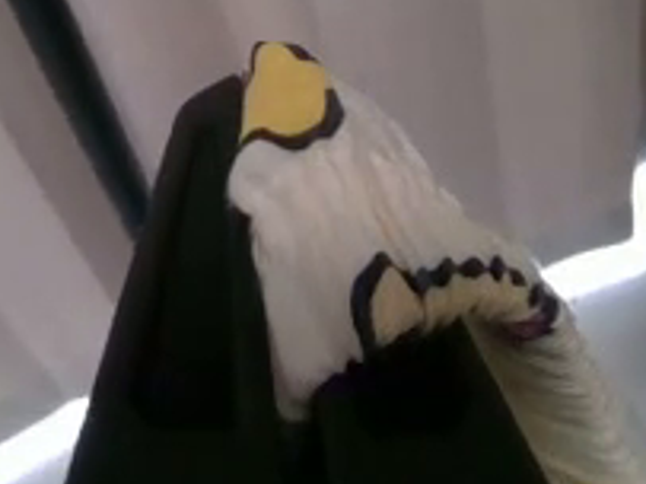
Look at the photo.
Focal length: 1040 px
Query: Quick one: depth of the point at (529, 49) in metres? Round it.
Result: ~1.1m
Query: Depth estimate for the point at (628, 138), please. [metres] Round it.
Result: ~1.3m
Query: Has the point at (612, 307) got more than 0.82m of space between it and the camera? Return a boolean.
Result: True
